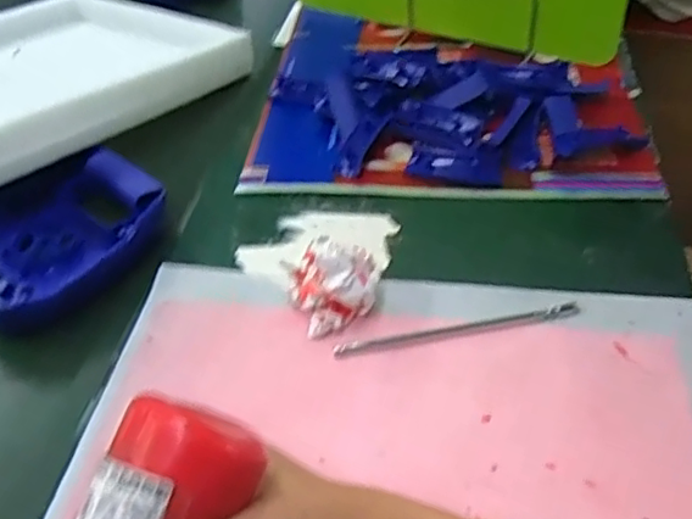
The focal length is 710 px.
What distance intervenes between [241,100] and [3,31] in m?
0.281

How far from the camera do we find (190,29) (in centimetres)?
81.7

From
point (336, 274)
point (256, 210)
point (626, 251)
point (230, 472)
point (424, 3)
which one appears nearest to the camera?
point (230, 472)

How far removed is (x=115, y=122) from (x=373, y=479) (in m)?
0.414

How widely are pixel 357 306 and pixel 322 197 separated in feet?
0.509

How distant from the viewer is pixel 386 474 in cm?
42.9

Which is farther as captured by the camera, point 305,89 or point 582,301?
point 305,89

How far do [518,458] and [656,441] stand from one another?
8.7 cm

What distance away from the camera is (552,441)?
44.0 cm

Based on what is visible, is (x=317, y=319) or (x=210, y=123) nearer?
(x=317, y=319)

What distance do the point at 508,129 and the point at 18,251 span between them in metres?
0.452

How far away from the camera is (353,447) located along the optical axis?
44.4cm

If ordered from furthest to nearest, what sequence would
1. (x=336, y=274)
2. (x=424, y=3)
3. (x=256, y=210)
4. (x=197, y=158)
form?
(x=424, y=3), (x=197, y=158), (x=256, y=210), (x=336, y=274)

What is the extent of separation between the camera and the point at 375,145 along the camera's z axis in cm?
68.6

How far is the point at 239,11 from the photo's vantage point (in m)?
1.038

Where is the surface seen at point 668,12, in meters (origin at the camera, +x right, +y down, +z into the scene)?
(0.652, -0.500, 1.437)

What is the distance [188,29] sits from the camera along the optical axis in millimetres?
819

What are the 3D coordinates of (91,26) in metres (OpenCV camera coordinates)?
(-0.300, -0.275, 0.829)

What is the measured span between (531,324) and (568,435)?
8.9cm

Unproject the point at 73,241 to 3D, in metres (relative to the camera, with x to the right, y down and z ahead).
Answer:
(-0.225, -0.015, 0.585)

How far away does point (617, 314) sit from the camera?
0.514 metres

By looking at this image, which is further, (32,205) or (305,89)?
(305,89)

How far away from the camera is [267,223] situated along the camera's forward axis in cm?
60.8
